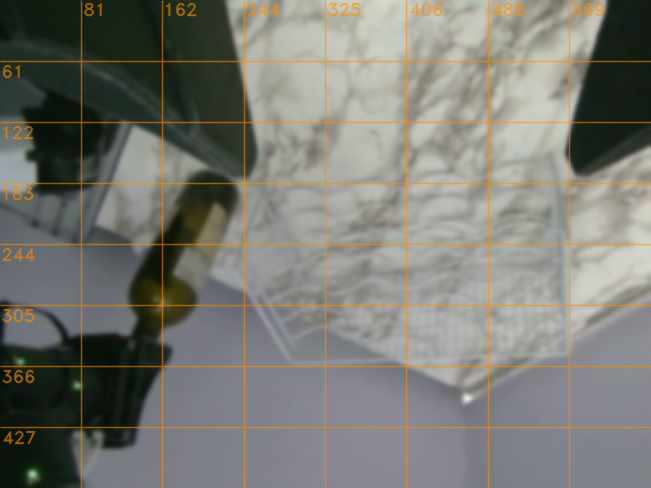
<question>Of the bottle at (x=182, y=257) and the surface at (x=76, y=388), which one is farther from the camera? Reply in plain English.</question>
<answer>The more distant is the bottle at (x=182, y=257).</answer>
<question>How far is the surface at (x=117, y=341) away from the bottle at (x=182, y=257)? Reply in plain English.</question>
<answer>Around 137 mm.</answer>
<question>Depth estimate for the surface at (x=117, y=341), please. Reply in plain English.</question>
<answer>Depth: 528 mm.</answer>
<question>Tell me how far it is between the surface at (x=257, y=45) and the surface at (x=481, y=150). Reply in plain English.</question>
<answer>approx 279 mm</answer>
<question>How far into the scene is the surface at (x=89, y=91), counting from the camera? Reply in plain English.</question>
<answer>The camera is 91 mm from the surface at (x=89, y=91).</answer>
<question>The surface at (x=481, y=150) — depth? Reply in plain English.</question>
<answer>Its depth is about 636 mm.</answer>
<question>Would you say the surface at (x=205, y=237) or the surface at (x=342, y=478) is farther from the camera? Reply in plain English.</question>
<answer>The surface at (x=342, y=478).</answer>
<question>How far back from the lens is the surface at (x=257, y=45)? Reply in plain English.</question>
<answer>Close to 596 mm.</answer>
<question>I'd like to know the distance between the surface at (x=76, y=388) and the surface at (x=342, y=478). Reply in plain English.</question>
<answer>I'd say 531 mm.</answer>
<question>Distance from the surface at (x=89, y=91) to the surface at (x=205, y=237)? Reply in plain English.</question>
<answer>About 590 mm.</answer>
